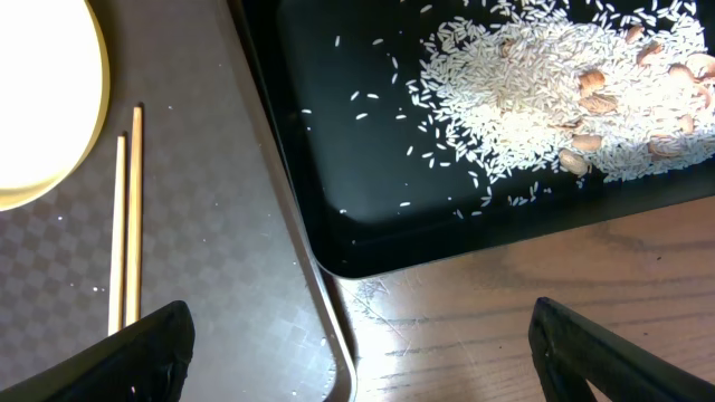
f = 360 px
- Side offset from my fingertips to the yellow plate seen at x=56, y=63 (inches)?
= 7.7 to the left
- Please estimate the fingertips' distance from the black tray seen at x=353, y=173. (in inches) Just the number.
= 6.0
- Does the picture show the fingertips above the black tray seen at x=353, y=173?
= no
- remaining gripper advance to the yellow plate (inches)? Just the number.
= 6.9
